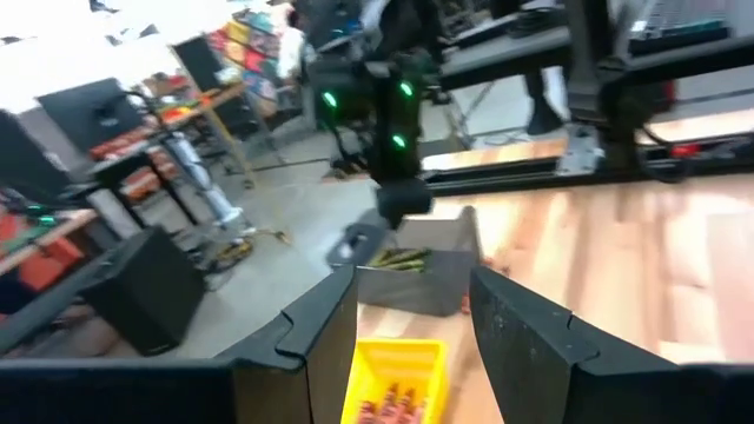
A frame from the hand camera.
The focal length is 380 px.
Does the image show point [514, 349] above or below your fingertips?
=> Point [514, 349] appears below the fingertips in the image.
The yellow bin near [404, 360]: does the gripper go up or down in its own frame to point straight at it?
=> In the end effector's frame, pointing straight at the yellow bin near [404, 360] requires the gripper to move down.
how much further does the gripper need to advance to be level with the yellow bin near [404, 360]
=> For the fingertips to be even with the yellow bin near [404, 360], the arm must advance 23.1cm.
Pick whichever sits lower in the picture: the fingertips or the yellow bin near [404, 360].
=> In the picture, the yellow bin near [404, 360] appears lower than the fingertips.
